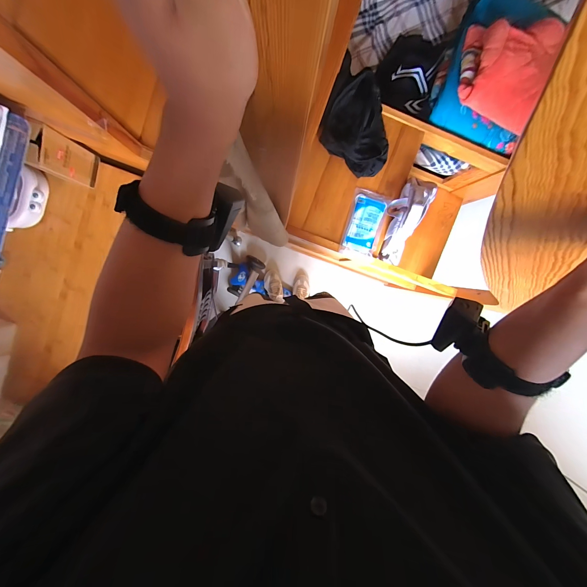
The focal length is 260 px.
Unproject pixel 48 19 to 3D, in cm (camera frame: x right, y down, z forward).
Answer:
(-30.2, -33.8, 32.1)

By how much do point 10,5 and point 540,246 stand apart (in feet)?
2.010

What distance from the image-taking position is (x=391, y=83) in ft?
3.167

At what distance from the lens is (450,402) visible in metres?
0.306

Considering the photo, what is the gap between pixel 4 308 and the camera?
754 millimetres

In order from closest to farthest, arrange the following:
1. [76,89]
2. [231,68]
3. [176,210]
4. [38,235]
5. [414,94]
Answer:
[231,68] → [176,210] → [76,89] → [38,235] → [414,94]

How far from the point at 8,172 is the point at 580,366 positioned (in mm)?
2649

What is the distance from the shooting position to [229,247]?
4.683 feet

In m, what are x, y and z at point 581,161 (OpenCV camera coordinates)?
(0.154, -0.070, 0.139)

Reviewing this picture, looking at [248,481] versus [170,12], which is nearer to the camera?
[170,12]

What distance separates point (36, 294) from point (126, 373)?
0.798 meters

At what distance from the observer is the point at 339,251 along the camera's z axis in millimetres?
903

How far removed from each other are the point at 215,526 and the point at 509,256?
423 mm

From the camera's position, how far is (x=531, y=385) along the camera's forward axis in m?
0.241

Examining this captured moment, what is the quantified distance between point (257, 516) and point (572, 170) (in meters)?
0.347

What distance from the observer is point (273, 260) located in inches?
59.87

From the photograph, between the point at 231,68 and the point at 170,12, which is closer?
the point at 170,12

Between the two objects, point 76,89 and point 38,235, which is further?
point 38,235

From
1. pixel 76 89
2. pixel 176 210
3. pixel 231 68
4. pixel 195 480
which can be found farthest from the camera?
pixel 76 89

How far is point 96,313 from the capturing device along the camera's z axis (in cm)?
24.6

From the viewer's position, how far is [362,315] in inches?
54.72

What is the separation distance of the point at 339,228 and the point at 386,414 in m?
0.728

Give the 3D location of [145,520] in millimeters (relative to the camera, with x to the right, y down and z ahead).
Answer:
(-114, 175, 201)
